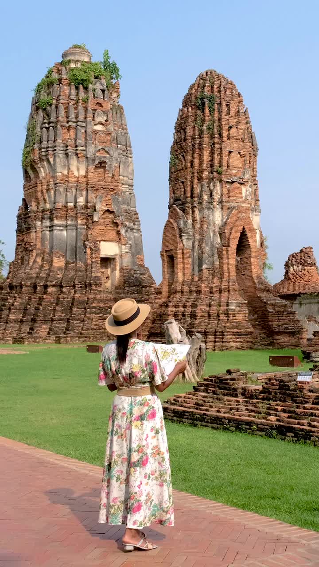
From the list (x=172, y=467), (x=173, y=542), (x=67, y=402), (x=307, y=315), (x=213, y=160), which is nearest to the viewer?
(x=173, y=542)

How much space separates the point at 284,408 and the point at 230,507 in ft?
10.7

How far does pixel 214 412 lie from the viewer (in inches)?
367

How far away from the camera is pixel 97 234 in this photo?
30188 mm

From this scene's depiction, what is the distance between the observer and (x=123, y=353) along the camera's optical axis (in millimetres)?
4789

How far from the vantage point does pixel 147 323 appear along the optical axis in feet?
92.2

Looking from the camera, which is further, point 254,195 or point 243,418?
point 254,195

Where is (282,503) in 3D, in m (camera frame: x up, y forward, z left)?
(-1.73, 5.61, -0.96)

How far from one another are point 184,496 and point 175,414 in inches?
158

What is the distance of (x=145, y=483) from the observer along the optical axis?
15.0ft

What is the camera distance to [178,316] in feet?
86.4

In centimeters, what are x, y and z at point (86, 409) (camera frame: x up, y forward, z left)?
(-189, 1073, 109)

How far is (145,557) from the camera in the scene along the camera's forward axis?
440 centimetres

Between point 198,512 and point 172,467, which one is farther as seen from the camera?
point 172,467

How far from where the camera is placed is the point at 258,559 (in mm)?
4258

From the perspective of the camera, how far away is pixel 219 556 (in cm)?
431

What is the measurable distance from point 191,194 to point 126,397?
76.0ft

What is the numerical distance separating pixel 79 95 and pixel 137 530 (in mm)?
27924

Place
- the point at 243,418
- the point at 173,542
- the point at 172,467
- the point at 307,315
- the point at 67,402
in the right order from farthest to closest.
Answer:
the point at 307,315 > the point at 67,402 > the point at 243,418 > the point at 172,467 > the point at 173,542

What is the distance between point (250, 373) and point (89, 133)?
2188 centimetres

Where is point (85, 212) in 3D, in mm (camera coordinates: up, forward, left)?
(2954, 29938, 3084)

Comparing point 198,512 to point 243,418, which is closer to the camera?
point 198,512

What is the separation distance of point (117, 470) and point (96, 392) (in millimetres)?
8158
